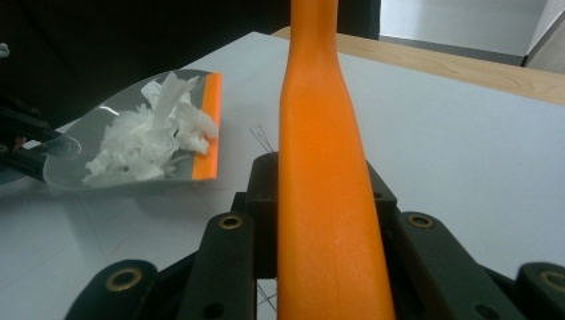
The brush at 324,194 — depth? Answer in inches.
2.9 in

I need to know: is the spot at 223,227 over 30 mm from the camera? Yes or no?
Yes

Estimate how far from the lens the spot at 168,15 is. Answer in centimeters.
107.2 cm

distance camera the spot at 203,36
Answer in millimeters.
1182 mm

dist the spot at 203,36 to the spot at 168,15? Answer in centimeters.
15.3 cm

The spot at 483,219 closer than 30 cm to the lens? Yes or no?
Yes

